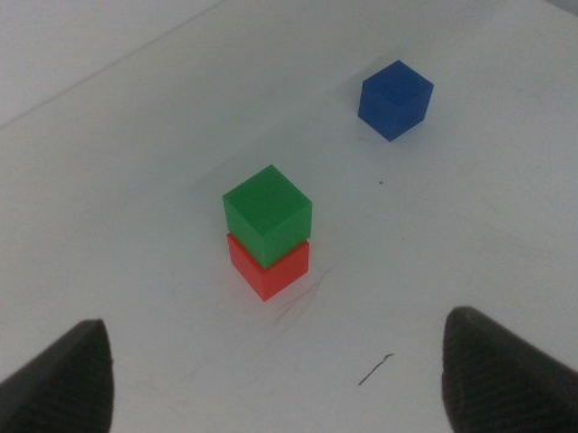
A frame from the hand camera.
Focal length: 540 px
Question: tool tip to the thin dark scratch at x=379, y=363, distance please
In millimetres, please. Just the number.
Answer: 352

